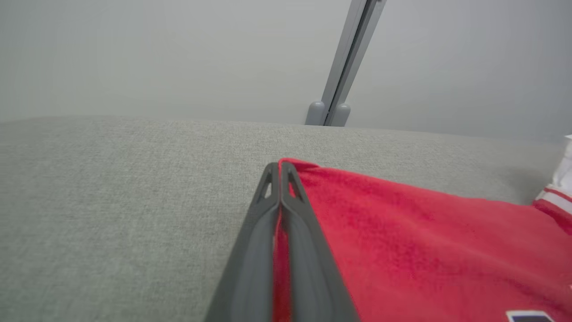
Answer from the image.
| distance camera to pixel (503, 133) | 0.65 metres |
| distance camera to pixel (55, 76) | 0.50 metres |
| distance camera to pixel (164, 140) | 0.22 metres |
| distance camera to pixel (497, 65) | 0.50 metres |
| distance camera to pixel (187, 129) | 0.23 metres |
| distance camera to pixel (57, 79) | 0.50 metres |
| estimated depth of pixel (73, 165) | 0.18 metres |
| pixel (73, 165) / pixel (497, 65) distance | 0.79 metres |
